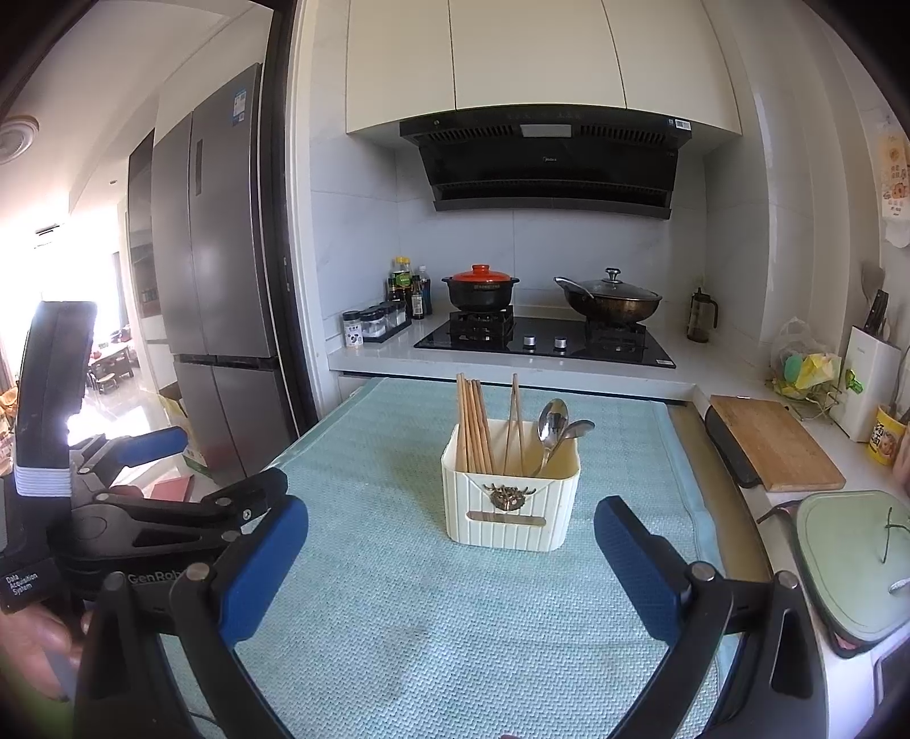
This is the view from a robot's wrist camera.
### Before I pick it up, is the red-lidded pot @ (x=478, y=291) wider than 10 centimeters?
yes

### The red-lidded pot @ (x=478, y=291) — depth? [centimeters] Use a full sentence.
The distance between the lens and the red-lidded pot @ (x=478, y=291) is 103.8 centimeters.

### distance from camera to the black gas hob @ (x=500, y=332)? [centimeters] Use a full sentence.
Seen from the camera, the black gas hob @ (x=500, y=332) lies at a depth of 106.3 centimeters.

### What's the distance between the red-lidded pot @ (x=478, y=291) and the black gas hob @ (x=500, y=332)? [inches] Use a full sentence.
Taking depth into account, the red-lidded pot @ (x=478, y=291) and the black gas hob @ (x=500, y=332) are 5.7 inches apart.

